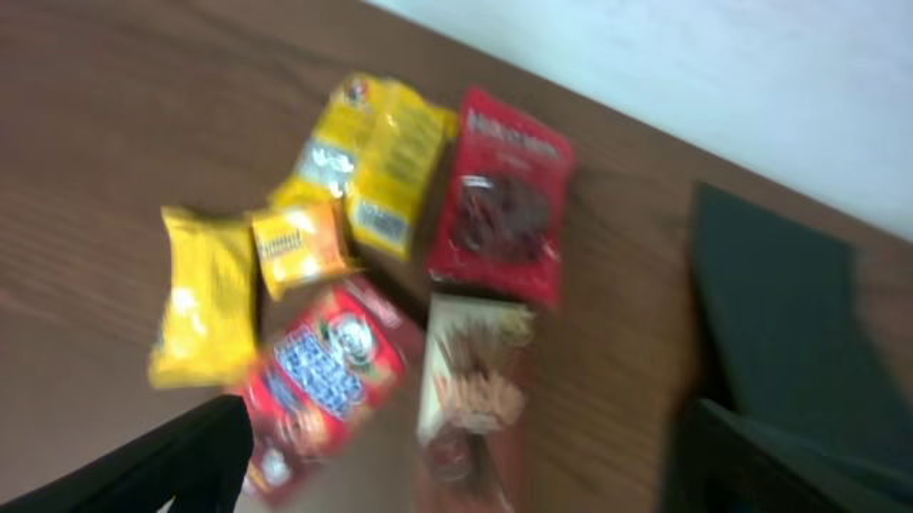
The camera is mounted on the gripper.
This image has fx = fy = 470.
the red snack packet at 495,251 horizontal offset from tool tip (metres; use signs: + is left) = -0.028
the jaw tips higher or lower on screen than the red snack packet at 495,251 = lower
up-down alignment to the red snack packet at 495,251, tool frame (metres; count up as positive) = -0.085
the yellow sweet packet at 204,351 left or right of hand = left
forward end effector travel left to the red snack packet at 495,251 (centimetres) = 26.0
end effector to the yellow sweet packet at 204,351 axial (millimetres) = 172
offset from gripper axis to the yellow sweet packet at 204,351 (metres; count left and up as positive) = [0.167, -0.116]
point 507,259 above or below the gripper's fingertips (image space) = above
